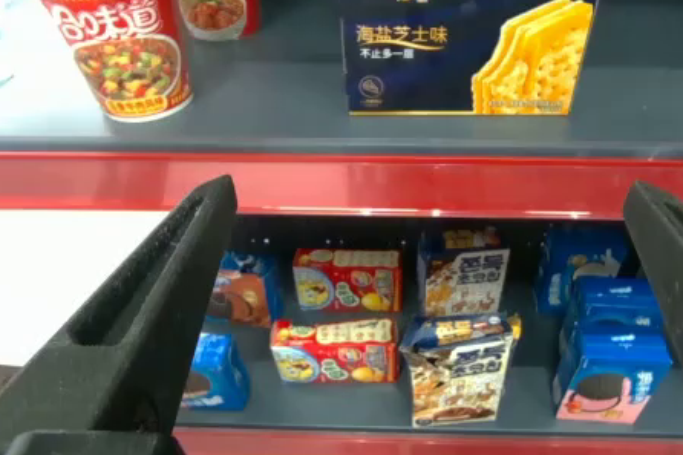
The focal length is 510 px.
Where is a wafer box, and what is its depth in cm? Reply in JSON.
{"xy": [467, 19], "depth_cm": 32.1}
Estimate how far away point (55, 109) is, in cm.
35.3
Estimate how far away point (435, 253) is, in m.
0.580
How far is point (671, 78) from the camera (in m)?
0.416
